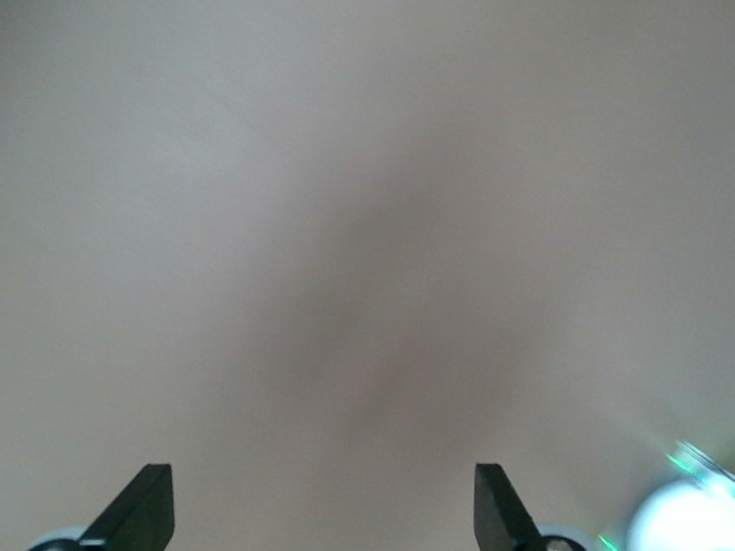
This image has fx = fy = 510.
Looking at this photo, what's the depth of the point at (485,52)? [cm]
49.4
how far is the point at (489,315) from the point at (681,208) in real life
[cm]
25.0
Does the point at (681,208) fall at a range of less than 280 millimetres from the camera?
No
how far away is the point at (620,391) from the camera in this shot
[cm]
60.2
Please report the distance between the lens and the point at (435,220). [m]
0.515
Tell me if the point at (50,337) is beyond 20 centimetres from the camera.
Yes
